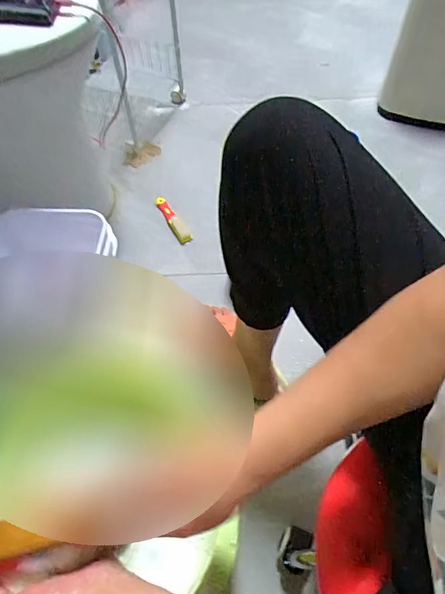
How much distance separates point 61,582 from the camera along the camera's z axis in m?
0.316

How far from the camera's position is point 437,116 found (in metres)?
1.175

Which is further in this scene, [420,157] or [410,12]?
[420,157]

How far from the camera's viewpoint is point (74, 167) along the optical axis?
35.56 inches

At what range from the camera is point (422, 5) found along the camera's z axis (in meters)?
0.895

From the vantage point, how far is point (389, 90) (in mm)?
1066

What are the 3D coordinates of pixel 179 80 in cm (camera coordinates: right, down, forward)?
(-12.0, -60.3, 117.3)

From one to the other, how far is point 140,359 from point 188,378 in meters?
0.102

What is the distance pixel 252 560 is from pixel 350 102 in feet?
3.785

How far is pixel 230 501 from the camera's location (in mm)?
311

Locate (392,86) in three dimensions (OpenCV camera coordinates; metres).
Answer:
(0.423, -0.522, 1.049)

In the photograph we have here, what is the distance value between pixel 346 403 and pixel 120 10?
113.0cm

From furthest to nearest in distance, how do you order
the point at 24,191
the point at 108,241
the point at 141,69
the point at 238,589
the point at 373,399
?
the point at 141,69
the point at 24,191
the point at 108,241
the point at 238,589
the point at 373,399

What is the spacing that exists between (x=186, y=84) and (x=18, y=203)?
61.1cm

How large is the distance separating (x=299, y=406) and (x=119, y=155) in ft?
3.005

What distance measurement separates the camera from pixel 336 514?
1.443ft

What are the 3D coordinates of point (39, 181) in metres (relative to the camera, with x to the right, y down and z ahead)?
(-0.386, -0.242, 0.870)

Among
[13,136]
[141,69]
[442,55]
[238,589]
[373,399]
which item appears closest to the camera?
[373,399]

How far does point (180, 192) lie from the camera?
1.058 metres

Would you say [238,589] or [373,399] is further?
[238,589]

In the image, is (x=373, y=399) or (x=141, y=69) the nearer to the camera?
(x=373, y=399)

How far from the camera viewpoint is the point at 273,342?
666 millimetres

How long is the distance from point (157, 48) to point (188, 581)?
3.908 ft
